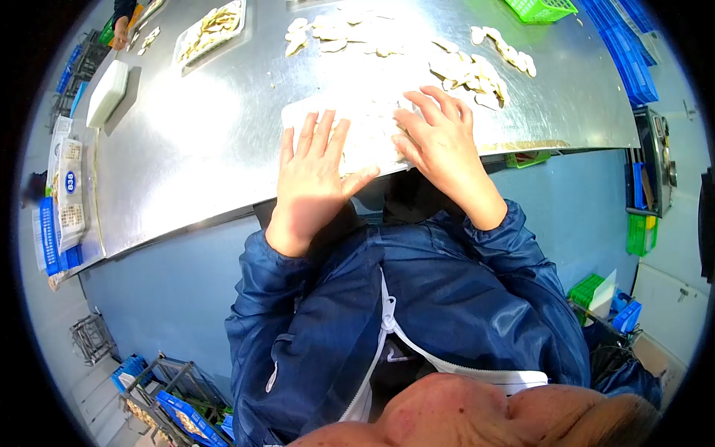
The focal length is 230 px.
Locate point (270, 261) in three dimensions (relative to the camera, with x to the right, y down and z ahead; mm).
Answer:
(-124, 46, 262)

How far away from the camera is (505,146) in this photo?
0.34 meters

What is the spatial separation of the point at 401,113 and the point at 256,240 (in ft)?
0.86

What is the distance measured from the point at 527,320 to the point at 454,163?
7.54 inches

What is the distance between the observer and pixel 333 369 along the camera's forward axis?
12.4 centimetres

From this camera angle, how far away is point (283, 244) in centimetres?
26.7

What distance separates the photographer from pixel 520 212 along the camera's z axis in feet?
0.88

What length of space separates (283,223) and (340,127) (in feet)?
0.50

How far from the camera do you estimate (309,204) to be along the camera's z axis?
0.27 metres

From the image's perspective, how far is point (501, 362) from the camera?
11.3 centimetres

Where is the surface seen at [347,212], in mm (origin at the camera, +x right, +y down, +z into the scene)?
(-47, -25, 466)

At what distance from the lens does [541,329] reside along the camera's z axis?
0.472 ft

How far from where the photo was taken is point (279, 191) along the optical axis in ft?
0.93

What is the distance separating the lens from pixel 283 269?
0.27 meters

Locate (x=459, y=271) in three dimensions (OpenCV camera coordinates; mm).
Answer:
(89, 47, 216)

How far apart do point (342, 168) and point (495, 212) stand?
225 millimetres

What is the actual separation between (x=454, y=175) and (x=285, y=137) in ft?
0.76
